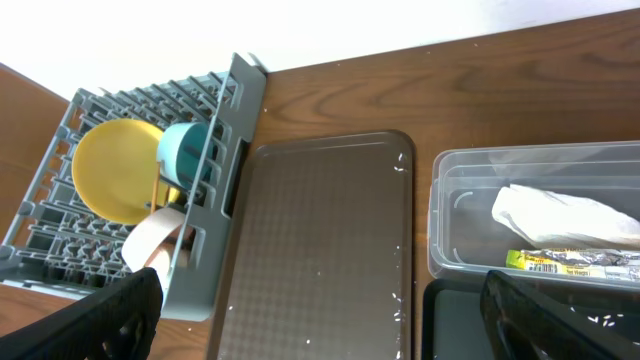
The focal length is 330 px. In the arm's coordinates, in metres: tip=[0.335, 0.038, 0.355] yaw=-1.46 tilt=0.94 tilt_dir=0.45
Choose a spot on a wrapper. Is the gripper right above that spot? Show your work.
Wrapper: pixel (570, 262)
Going straight down, the gripper lands at: (438, 323)
Gap right in the picture: about 0.143 m
Gap up in the picture: about 0.058 m
Picture right, in the arm's axes = (cos(yaw), sin(yaw)) = (cos(-1.46), sin(-1.46)) = (0.111, -0.994)
Picture up, in the arm's axes = (-sin(yaw), cos(yaw)) = (0.994, 0.111)
Move = gap right * picture right + gap up * picture up = 0.143 * (0.111, -0.994) + 0.058 * (0.994, 0.111) = (0.074, -0.136) m
Target = tip + move = (0.335, 0.038) + (0.074, -0.136) = (0.409, -0.098) m
Distance to move = sqrt(0.074^2 + (-0.136)^2) = 0.155 m
Lined up (within 0.02 m)? 0.155 >= 0.02, so no
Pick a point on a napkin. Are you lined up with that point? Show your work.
Napkin: pixel (560, 216)
Going straight down, the gripper lands at: (438, 323)
Gap right in the picture: about 0.150 m
Gap up in the picture: about 0.109 m
Picture right, in the arm's axes = (cos(yaw), sin(yaw)) = (cos(-1.46), sin(-1.46)) = (0.111, -0.994)
Picture up, in the arm's axes = (-sin(yaw), cos(yaw)) = (0.994, 0.111)
Move = gap right * picture right + gap up * picture up = 0.150 * (0.111, -0.994) + 0.109 * (0.994, 0.111) = (0.125, -0.137) m
Target = tip + move = (0.335, 0.038) + (0.125, -0.137) = (0.460, -0.099) m
Distance to move = sqrt(0.125^2 + (-0.137)^2) = 0.185 m
Lined up (within 0.02 m)? 0.185 >= 0.02, so no
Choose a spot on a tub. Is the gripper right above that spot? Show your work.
Tub: pixel (460, 200)
Going straight down, the gripper lands at: (438, 323)
Gap right in the picture: about 0.050 m
Gap up in the picture: about 0.151 m
Picture right, in the arm's axes = (cos(yaw), sin(yaw)) = (cos(-1.46), sin(-1.46)) = (0.111, -0.994)
Picture up, in the arm's axes = (-sin(yaw), cos(yaw)) = (0.994, 0.111)
Move = gap right * picture right + gap up * picture up = 0.050 * (0.111, -0.994) + 0.151 * (0.994, 0.111) = (0.156, -0.033) m
Target = tip + move = (0.335, 0.038) + (0.156, -0.033) = (0.491, 0.005) m
Distance to move = sqrt(0.156^2 + (-0.033)^2) = 0.159 m
Lined up (within 0.02 m)? 0.159 >= 0.02, so no
